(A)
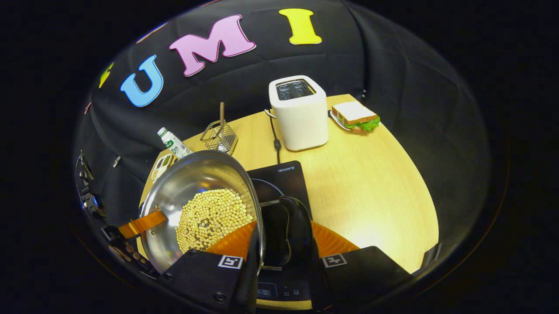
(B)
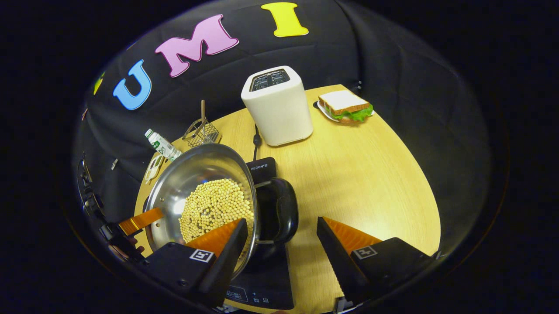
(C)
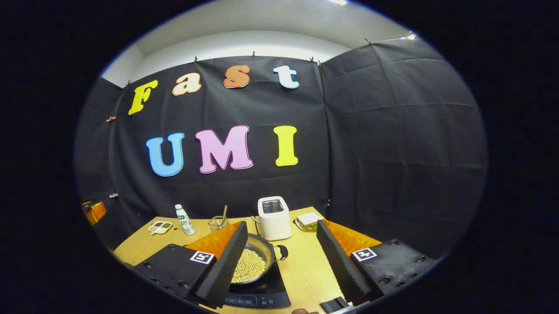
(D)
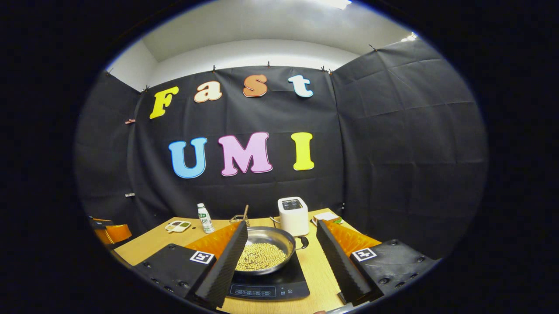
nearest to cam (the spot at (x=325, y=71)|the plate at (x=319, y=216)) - the plate at (x=319, y=216)
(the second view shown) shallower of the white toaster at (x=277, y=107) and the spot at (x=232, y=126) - the white toaster at (x=277, y=107)
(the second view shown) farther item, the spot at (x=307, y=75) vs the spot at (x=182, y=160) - the spot at (x=307, y=75)
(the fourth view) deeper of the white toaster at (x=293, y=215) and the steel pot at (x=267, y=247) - the white toaster
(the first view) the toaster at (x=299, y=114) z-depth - 285 millimetres
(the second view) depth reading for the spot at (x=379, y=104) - 601 millimetres
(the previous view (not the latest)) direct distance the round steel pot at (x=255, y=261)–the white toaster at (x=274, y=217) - 223 millimetres
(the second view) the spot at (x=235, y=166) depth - 219 millimetres
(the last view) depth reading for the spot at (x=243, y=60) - 1015 millimetres
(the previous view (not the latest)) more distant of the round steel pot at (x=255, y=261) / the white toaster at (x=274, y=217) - the white toaster
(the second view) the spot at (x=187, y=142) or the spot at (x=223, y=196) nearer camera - the spot at (x=223, y=196)
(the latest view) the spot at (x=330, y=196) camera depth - 1095 millimetres
